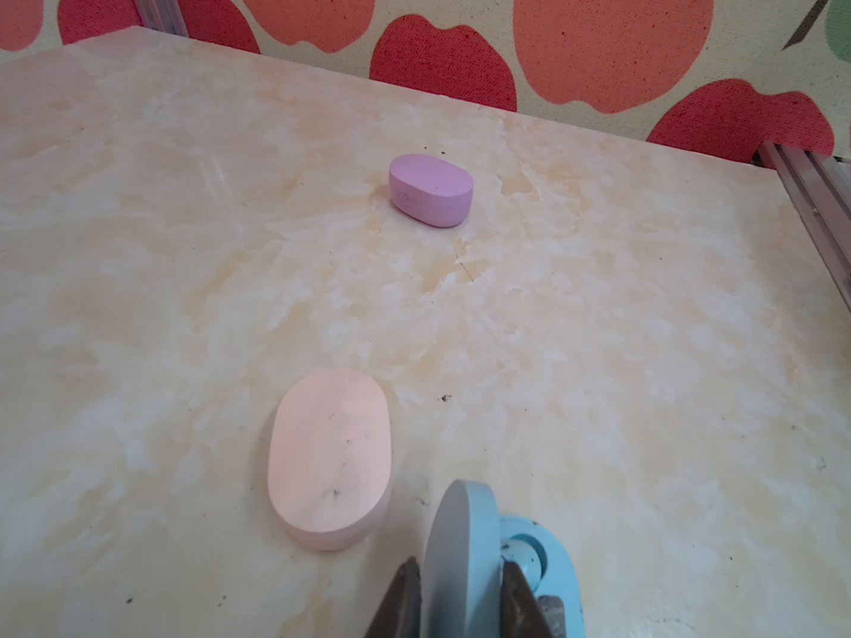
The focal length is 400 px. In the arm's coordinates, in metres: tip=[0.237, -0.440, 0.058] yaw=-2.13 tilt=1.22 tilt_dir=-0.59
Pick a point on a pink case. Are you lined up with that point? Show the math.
Pink case: pixel (429, 185)
Where the gripper would land, going straight down: (460, 578)
Gap right in the picture ≈ -0.019 m
Gap up in the picture ≈ 0.218 m
Picture right, in the arm's axes = (cos(yaw), sin(yaw)) = (cos(-2.13), sin(-2.13)) = (-0.531, -0.848)
Picture up, in the arm's axes = (-sin(yaw), cos(yaw)) = (0.848, -0.531)
Move = gap right × picture right + gap up × picture up = -0.019 × (-0.531, -0.848) + 0.218 × (0.848, -0.531) = (0.195, -0.100) m
New position = tip + move = (0.237, -0.440) + (0.195, -0.100) = (0.432, -0.540) m
Length of the move = √(0.195² + (-0.100)²) = 0.219 m
Lined up (within 0.02 m)? 0.219 ≥ 0.02, so no
